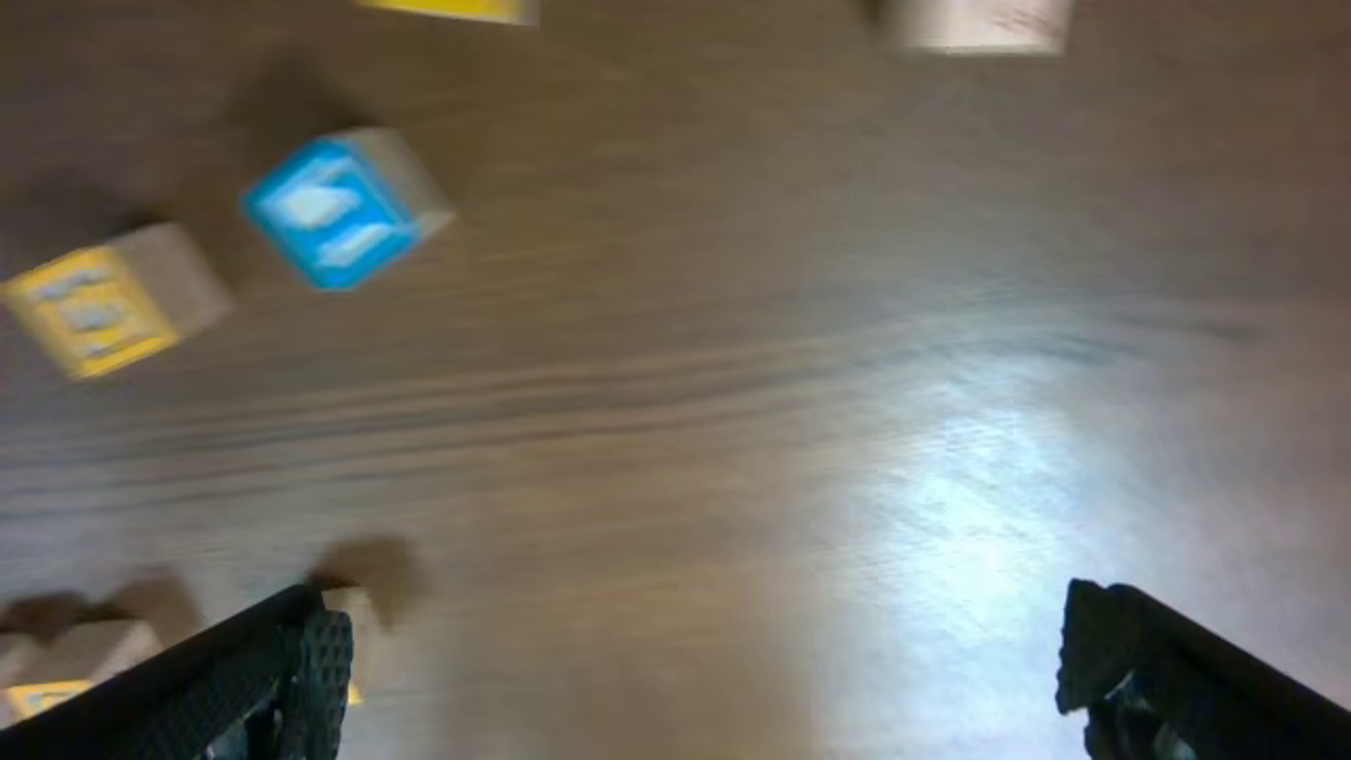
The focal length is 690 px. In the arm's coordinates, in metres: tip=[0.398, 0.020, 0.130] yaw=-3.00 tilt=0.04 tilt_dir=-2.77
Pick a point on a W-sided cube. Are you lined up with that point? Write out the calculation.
W-sided cube: at (349, 207)
Where the gripper would land: (654, 310)
Error right in the image ≈ -0.078 m
Error up in the image ≈ 0.038 m
Image right, in the arm's axes = (cos(yaw), sin(yaw)) = (cos(-3.00), sin(-3.00)) = (-0.990, -0.141)
Image up, in the arm's axes = (-sin(yaw), cos(yaw)) = (0.141, -0.990)
Move = error right × image right + error up × image up = -0.078 × (-0.990, -0.141) + 0.038 × (0.141, -0.990) = (0.083, -0.027) m
Goal = tip + move = (0.398, 0.020) + (0.083, -0.027) = (0.481, -0.007) m
Distance to move = √(0.083² + (-0.027)²) = 0.087 m
Lined up (within 0.02 m)? 0.087 ≥ 0.02, so no
